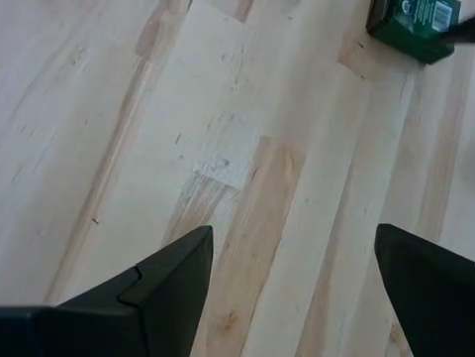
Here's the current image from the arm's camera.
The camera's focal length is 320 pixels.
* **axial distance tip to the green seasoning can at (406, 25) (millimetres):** 220
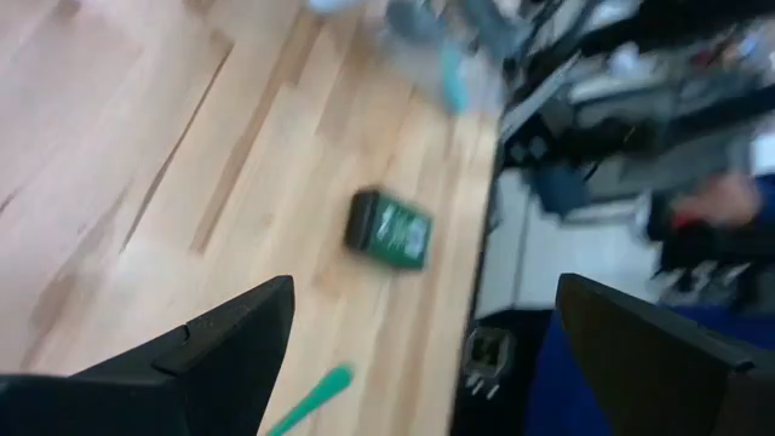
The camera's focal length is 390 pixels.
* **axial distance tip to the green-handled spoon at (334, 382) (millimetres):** 166
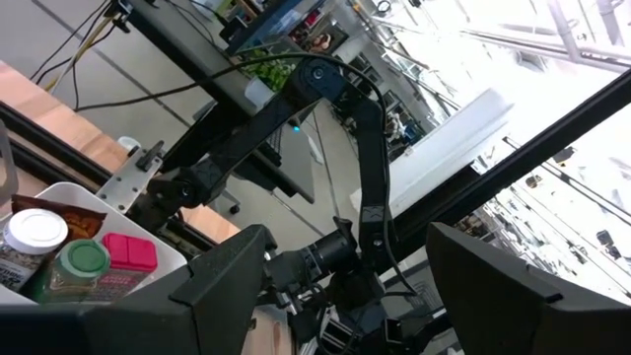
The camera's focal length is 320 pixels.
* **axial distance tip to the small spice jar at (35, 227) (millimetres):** 168
